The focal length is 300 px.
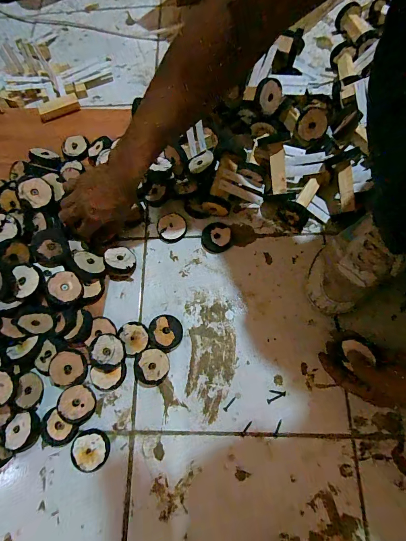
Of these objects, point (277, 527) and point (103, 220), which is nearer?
point (277, 527)

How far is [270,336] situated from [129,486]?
11.11 inches

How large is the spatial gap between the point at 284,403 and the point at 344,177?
0.349 m

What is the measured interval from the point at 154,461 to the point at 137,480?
32 mm

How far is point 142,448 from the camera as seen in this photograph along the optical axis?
1.366ft

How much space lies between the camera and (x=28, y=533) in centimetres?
38.4

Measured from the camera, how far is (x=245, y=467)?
0.399 metres

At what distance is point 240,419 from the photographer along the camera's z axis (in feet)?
1.391

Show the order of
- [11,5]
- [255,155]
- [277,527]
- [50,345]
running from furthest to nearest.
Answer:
[11,5] → [255,155] → [50,345] → [277,527]

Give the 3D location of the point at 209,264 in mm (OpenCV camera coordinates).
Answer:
(11, -10, 502)

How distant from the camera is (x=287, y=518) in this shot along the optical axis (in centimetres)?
38.1

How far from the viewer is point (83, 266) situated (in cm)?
45.7

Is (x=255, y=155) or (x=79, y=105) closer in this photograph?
(x=255, y=155)

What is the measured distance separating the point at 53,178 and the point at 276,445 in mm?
517

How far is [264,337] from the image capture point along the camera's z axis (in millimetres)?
458

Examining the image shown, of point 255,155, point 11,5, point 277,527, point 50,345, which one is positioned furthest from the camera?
point 11,5

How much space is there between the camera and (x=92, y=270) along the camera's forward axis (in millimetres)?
459

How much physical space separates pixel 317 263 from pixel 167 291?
23.6 centimetres

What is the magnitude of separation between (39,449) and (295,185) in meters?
0.579

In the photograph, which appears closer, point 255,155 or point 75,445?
point 75,445

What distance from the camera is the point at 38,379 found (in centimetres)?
43.1

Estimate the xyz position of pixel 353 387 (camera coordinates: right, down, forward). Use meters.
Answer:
(0.184, 0.144, 0.370)

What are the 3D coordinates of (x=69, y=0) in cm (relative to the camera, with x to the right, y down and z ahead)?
(-32.6, -65.7, 74.1)
